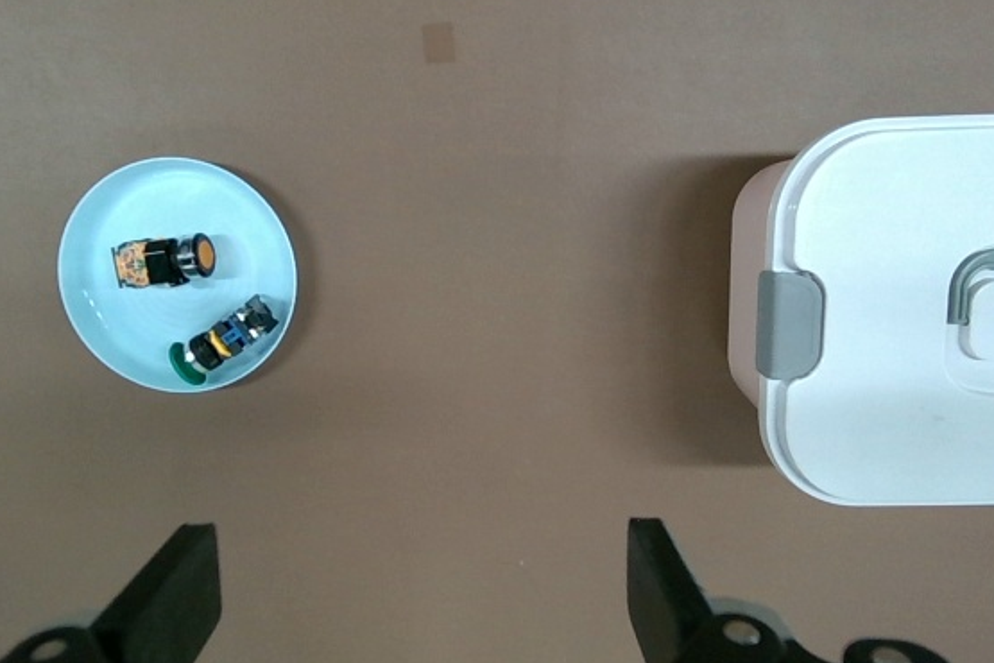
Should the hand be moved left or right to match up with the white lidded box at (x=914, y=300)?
Right

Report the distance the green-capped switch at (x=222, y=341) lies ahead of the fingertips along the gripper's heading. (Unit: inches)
14.1 in

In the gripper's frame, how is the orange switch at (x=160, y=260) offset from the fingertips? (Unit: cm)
Left: 22.4 cm / up: 3.9 cm / forward: 36.0 cm

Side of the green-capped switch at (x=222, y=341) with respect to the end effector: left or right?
Left

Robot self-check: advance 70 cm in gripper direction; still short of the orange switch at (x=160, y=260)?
No

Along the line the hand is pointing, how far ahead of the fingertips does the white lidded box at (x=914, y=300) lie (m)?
0.246 m

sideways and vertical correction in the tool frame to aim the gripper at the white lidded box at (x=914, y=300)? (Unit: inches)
Right: 10.7 in / up: 0.9 in

